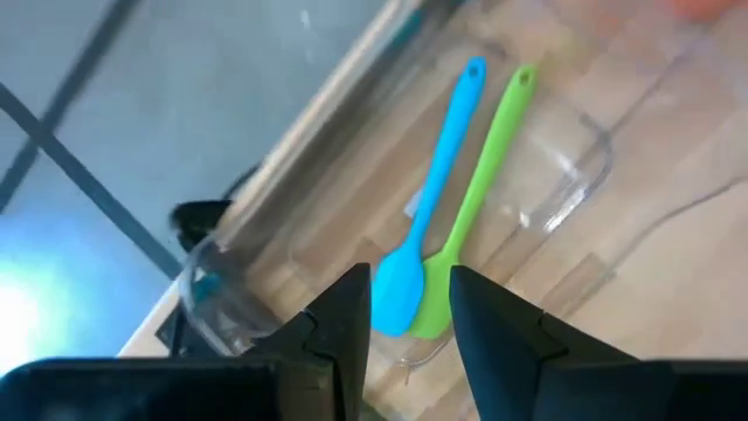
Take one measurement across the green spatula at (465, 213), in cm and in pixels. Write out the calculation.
Real span ≈ 20.1 cm
Endpoints: (420, 337), (518, 69)
Span in pixels = √((518 − 420)² + (337 − 69)²) = 285 px
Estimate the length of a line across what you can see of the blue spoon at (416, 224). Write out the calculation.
Real span ≈ 18.9 cm
Endpoints: (384, 334), (458, 80)
Span in pixels = √((458 − 384)² + (334 − 80)²) = 265 px
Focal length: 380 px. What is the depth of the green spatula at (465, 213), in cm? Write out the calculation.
Depth = focal length × real span / span in pixels = 380 × 20.1 / 285 = 26.8 cm
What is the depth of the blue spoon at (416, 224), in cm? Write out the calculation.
Depth = focal length × real span / span in pixels = 380 × 18.9 / 265 = 27.1 cm
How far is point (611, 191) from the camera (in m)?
0.257
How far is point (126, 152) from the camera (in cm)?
129.9
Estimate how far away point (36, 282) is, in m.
1.435
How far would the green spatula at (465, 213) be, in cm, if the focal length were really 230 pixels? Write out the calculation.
Depth = focal length × real span / span in pixels = 230 × 20.1 / 285 = 16.2 cm
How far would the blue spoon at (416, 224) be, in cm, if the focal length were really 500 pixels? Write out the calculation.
Depth = focal length × real span / span in pixels = 500 × 18.9 / 265 = 35.7 cm
